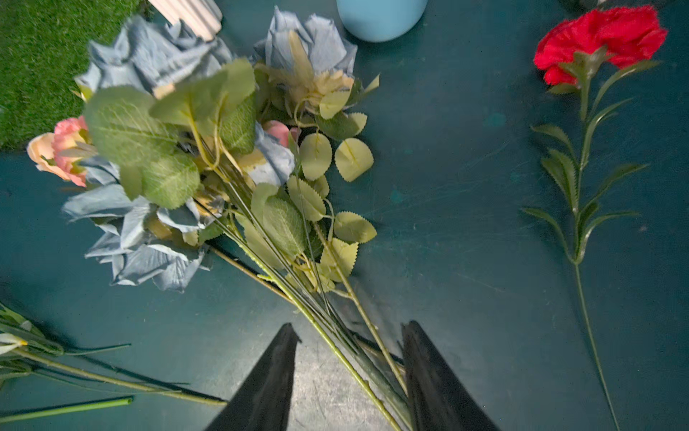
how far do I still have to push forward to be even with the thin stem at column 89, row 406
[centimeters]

7.1

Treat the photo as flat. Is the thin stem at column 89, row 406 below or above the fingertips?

below

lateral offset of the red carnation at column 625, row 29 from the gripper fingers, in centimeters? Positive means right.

20.9

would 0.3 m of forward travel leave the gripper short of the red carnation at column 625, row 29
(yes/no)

no

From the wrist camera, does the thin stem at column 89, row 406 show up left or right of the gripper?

left

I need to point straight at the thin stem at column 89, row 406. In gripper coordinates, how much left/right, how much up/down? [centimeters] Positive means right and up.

-26.4, -19.9

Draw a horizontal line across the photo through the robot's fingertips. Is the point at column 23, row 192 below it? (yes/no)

no

